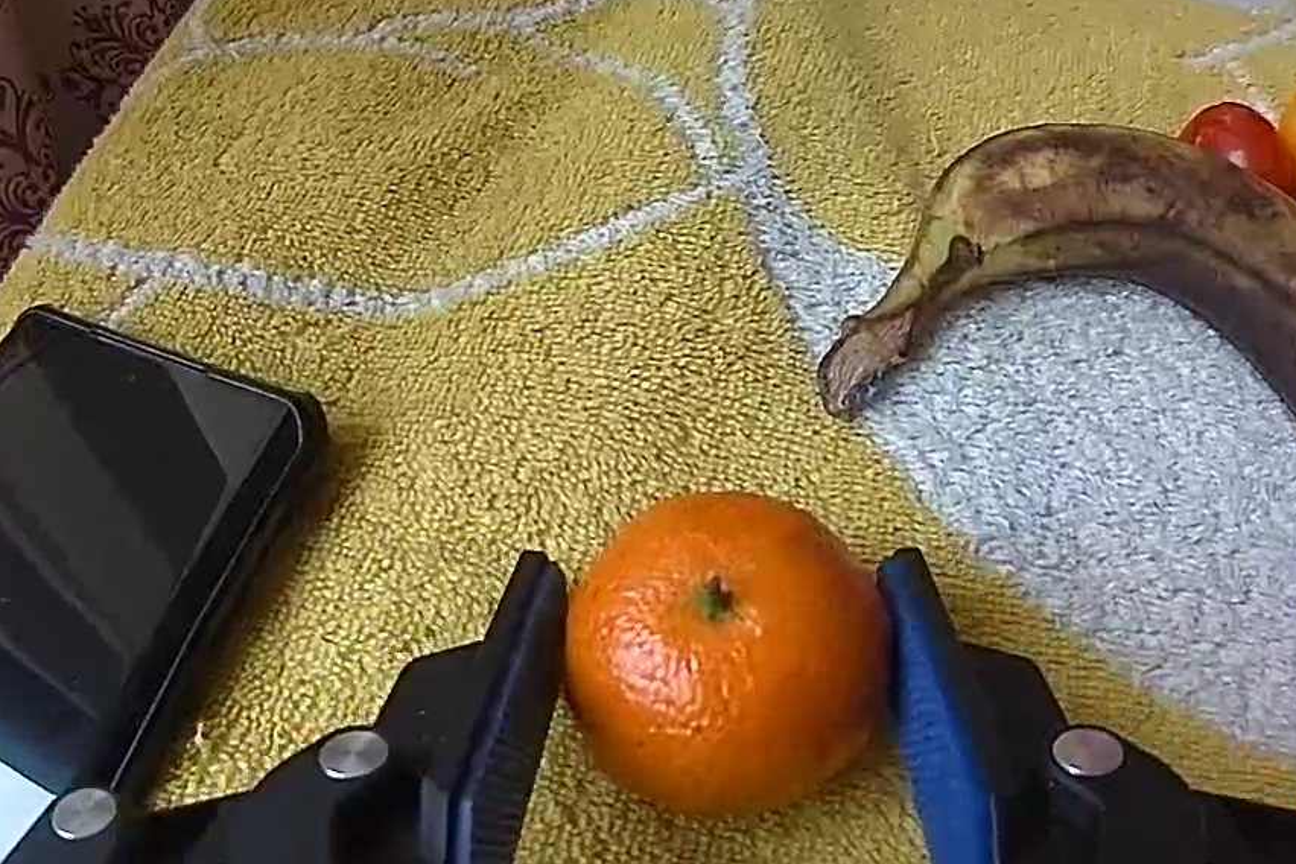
Right or left: which way would the banana need to move to be horizontally centred in the frame? -> left
Is the banana found to the left or right of the orange at pixel (724, 625) in this wrist-cam image? -> right
Which is it for the orange at pixel (724, 625) to reach the yellow towel at pixel (539, 152): farther from the camera, or closer to it? -> farther
To reach the banana, which way would the yellow towel at pixel (539, 152) need to slide across the image, right or left? -> right
